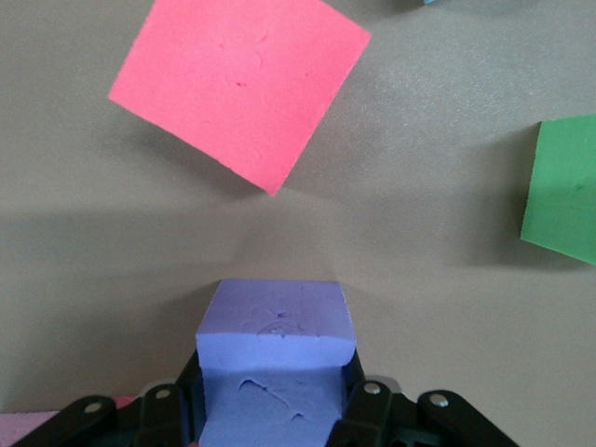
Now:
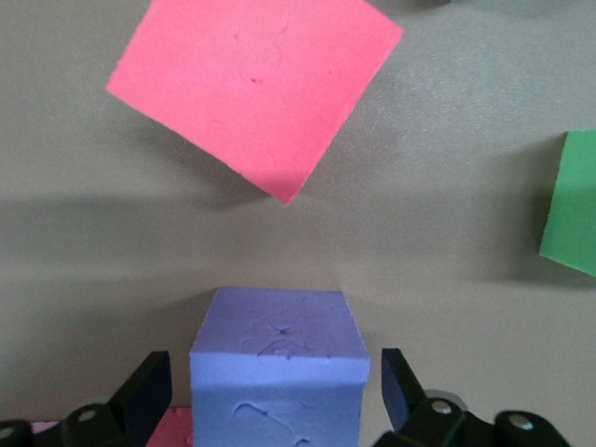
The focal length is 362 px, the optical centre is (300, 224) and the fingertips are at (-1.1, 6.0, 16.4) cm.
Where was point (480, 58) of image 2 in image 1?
[455, 55]
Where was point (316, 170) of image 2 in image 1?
[303, 165]
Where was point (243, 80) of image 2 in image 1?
[229, 84]
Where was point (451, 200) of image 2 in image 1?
[433, 190]
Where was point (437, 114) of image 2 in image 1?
[416, 109]
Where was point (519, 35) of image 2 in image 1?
[490, 33]
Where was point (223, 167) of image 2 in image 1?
[216, 164]
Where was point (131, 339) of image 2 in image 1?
[141, 330]
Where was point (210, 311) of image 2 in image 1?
[214, 299]
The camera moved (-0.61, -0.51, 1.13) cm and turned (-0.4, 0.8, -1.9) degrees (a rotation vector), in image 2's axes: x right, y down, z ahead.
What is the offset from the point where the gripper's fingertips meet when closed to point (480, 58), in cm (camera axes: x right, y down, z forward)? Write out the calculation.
Match in image 1: (455, 55)
Lens distortion: small
Corrected for the turn = (455, 55) rotated by (0.4, -0.8, 1.9) degrees = (455, 58)
Disparity in x = 455 - 480 = -25 px
Pixels from centre = 455 - 300 = 155 px
Depth = (focal length * move right - pixels from centre * move ahead) / disparity = (362 * (-0.61) - 155 * 1.13) / (-25) = (-220.82 - 175.15) / (-25) = -395.97 / (-25) = 15.8 cm
Right of the camera ~ 8.0 cm
Down from the camera ~ -7.4 cm
Offset = (right, down, depth) - fingertips = (8.0, -7.4, 15.8) - (-1.1, 6.0, 16.4) = (9.1, -13.4, -0.6) cm
If I closed now, would that point be between the fingertips? no
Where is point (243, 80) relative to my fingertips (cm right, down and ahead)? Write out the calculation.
Match in image 1: (229, 84)
Lens distortion: small
Corrected for the turn = (229, 84) rotated by (0.4, -0.8, 1.9) degrees = (228, 78)
Disparity in x = 228 - 243 = -15 px
Pixels from centre = 228 - 300 = -72 px
Depth = (focal length * move right - pixels from centre * move ahead) / disparity = (362 * (-0.61) - (-72) * 1.13) / (-15) = (-220.82 - (-81.36)) / (-15) = -139.46 / (-15) = 9.3 cm
Right of the camera = (x - centre x) * depth / focal length = (243 - 300) * 9.3 / 362 = -1.5 cm
Down from the camera = (y - centre y) * depth / focal length = (80 - 224) * 9.3 / 362 = -3.7 cm
Offset = (right, down, depth) - fingertips = (-1.5, -3.7, 9.3) - (-1.1, 6.0, 16.4) = (-0.4, -9.7, -7.1) cm
If I closed now, would that point be between the fingertips? no
